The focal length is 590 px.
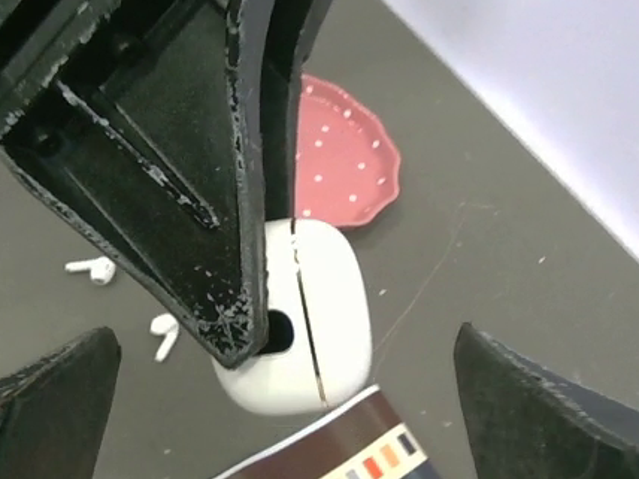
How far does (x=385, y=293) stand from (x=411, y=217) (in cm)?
9.6

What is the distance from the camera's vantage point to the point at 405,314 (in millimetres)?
467

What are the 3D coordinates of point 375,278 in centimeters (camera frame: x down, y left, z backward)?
(3.2, -4.5, -48.0)

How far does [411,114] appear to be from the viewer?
64.1cm

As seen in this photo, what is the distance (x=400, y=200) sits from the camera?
54.9 cm

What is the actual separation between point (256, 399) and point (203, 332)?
0.03 metres

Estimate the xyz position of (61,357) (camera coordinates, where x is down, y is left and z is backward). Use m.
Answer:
(0.024, 0.052, -0.115)

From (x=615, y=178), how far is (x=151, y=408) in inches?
21.43

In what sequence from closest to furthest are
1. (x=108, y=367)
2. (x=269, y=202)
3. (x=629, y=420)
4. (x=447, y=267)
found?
(x=629, y=420)
(x=108, y=367)
(x=269, y=202)
(x=447, y=267)

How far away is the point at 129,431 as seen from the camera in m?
0.34

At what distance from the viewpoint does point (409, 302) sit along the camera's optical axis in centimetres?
47.6

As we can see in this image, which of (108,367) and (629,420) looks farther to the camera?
(108,367)

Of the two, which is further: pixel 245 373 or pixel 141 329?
pixel 141 329

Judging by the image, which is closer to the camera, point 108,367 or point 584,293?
point 108,367

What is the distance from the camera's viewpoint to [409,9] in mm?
784

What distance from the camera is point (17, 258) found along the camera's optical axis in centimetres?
38.4

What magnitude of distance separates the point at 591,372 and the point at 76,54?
0.49 metres

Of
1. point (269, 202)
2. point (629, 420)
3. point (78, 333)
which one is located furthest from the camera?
point (78, 333)

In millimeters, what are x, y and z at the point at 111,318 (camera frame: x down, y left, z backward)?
(52, 138, -380)

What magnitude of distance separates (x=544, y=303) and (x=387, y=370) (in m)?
0.19

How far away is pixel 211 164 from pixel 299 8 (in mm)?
55

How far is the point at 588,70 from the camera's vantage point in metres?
0.64

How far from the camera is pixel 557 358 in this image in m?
0.49
